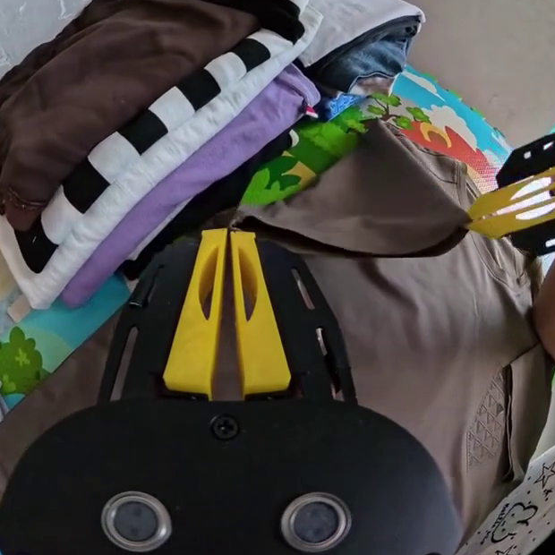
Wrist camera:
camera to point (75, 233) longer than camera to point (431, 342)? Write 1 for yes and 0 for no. 0
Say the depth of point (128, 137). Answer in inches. Roughly 6.6 inches.
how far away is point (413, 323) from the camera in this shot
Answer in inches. Roughly 11.6 inches.
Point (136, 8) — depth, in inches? Roughly 6.8 inches.
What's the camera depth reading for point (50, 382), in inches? Roughly 7.8 inches.
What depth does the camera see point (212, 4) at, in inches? Roughly 7.1 inches.
